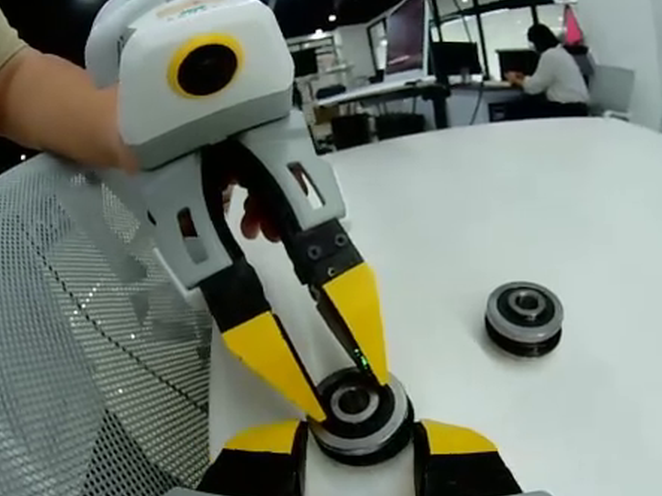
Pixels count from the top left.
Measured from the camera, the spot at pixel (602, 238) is 19.1 cm away.
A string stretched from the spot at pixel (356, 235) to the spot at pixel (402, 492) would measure 21.4 cm.
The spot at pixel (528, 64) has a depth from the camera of 226.9 cm.
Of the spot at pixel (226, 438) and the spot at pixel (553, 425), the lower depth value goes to the spot at pixel (553, 425).
